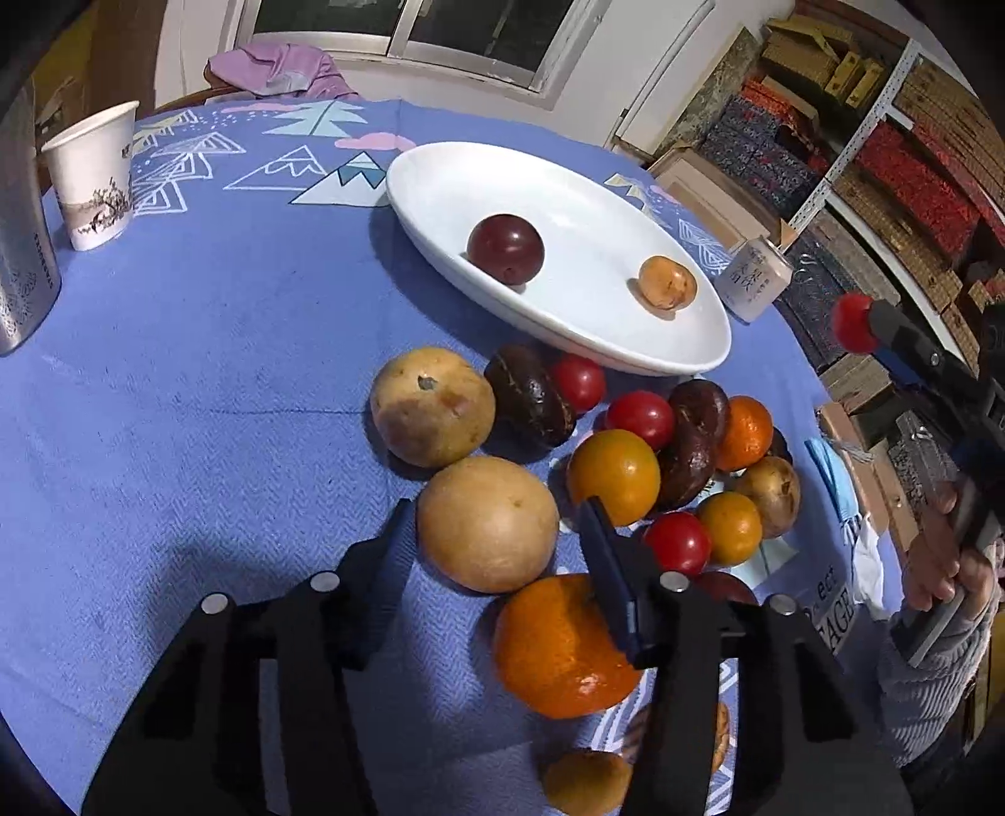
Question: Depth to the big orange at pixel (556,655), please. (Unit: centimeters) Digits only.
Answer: 8.6

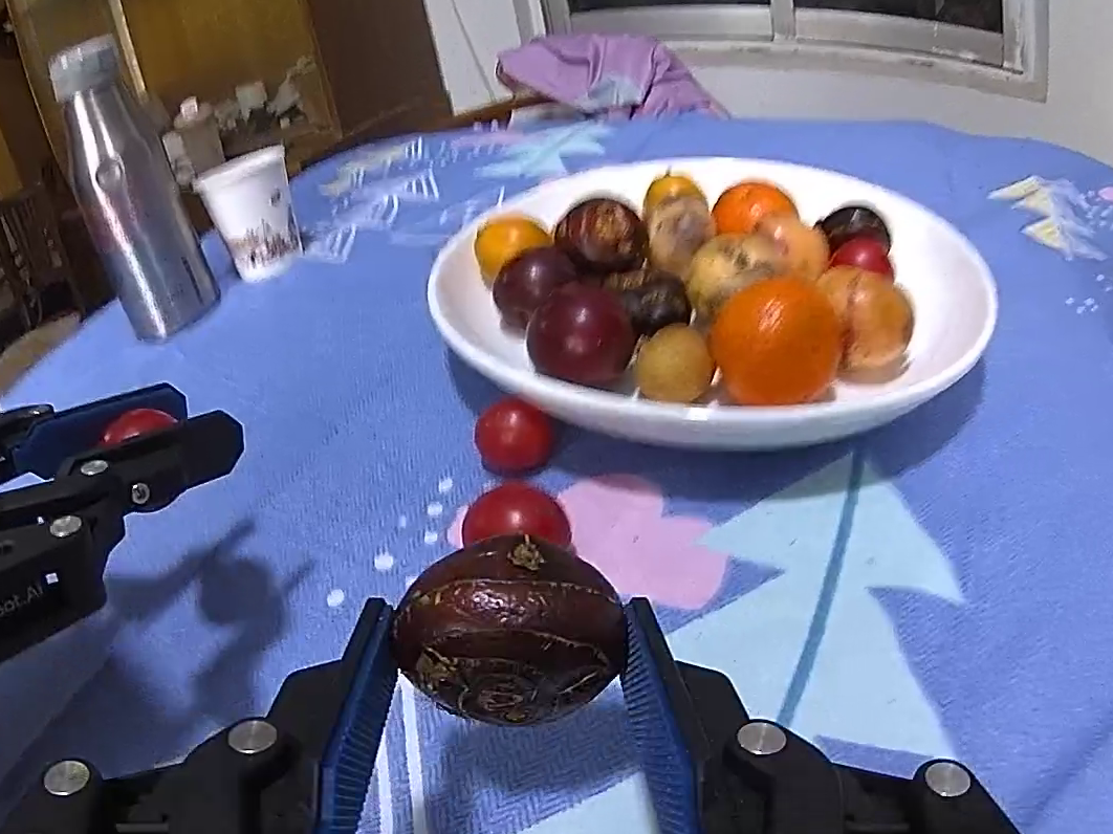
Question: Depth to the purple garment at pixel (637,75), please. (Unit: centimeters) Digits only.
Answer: 97.1

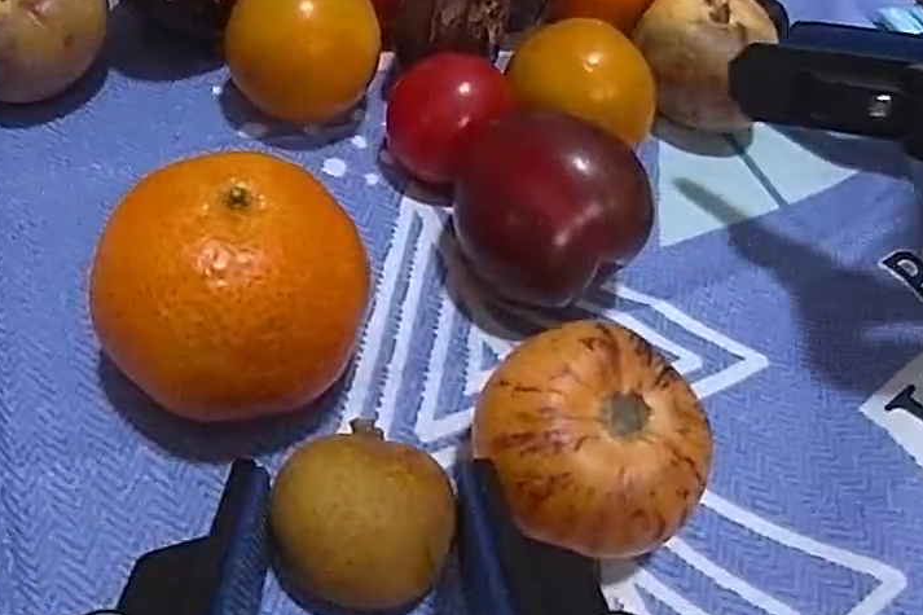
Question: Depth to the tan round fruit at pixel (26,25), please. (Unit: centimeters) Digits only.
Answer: 16.9

